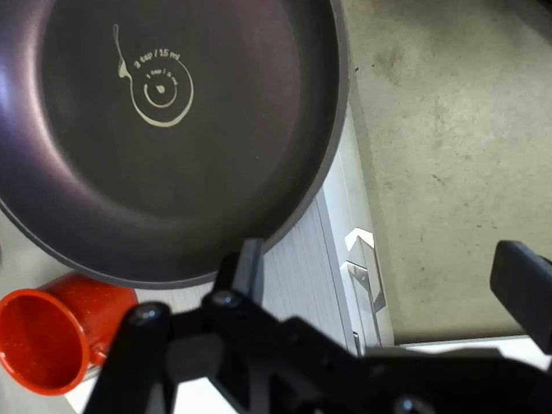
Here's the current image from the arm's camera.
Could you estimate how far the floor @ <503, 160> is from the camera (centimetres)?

About 116.0 centimetres

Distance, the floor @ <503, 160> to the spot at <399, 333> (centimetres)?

About 62.2 centimetres

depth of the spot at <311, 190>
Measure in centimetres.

About 27.7 centimetres

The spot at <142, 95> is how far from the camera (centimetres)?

About 35.8 centimetres

